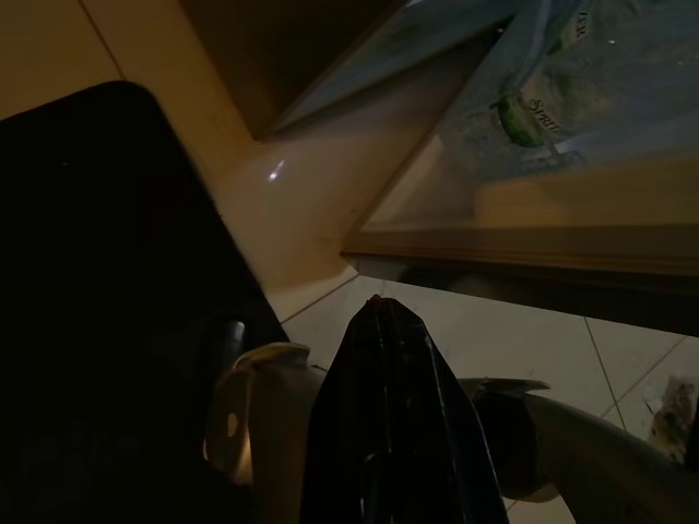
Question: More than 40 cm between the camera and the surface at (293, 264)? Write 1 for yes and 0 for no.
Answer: 1

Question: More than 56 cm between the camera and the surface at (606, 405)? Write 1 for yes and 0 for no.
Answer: 1

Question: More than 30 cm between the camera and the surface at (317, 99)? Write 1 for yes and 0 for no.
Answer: 1

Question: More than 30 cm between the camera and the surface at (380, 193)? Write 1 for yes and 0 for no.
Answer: 1

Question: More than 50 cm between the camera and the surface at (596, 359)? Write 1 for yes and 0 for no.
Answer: 1

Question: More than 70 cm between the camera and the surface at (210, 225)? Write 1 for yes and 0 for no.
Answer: 0

